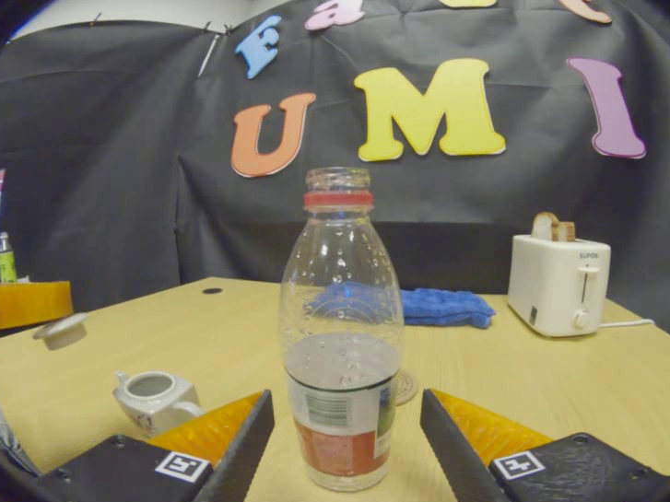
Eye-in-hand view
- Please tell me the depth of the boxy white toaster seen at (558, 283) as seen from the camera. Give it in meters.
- 0.347 m
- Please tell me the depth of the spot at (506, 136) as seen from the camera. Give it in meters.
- 0.540 m
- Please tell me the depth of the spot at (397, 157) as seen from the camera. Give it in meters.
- 0.678 m
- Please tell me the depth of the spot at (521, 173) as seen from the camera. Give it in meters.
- 0.533 m
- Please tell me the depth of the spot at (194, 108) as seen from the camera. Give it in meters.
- 1.153 m
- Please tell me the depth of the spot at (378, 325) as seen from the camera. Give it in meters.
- 0.124 m
